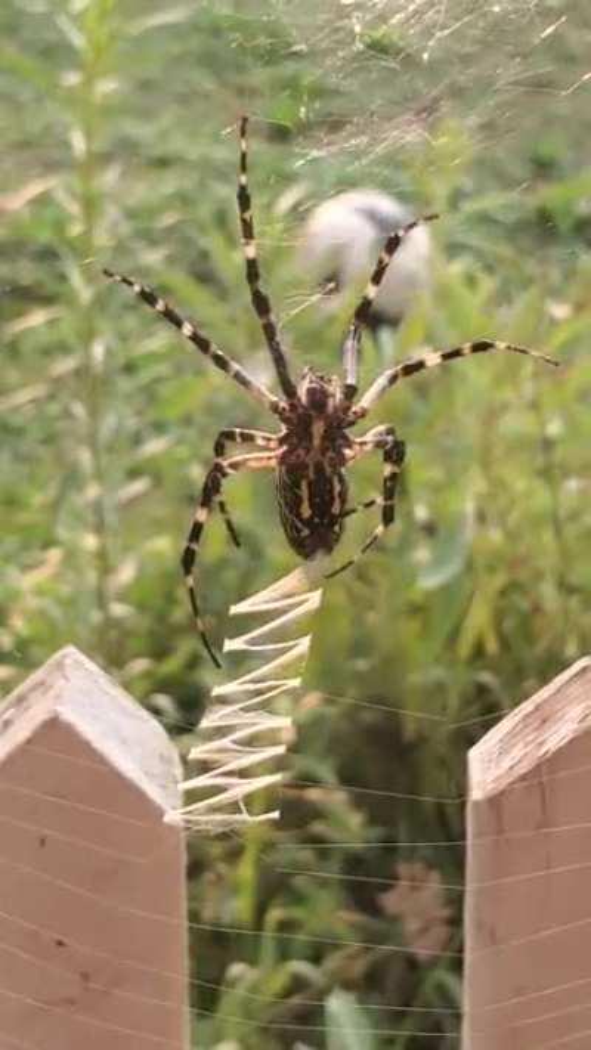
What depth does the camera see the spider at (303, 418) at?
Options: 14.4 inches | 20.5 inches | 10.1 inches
14.4 inches
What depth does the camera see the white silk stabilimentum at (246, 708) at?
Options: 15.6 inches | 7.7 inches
15.6 inches
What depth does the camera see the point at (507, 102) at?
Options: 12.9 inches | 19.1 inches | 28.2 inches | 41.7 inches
12.9 inches
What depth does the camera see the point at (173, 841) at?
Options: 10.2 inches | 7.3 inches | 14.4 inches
14.4 inches
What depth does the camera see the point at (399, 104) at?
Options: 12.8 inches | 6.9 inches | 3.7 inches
12.8 inches
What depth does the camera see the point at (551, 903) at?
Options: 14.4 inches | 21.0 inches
14.4 inches
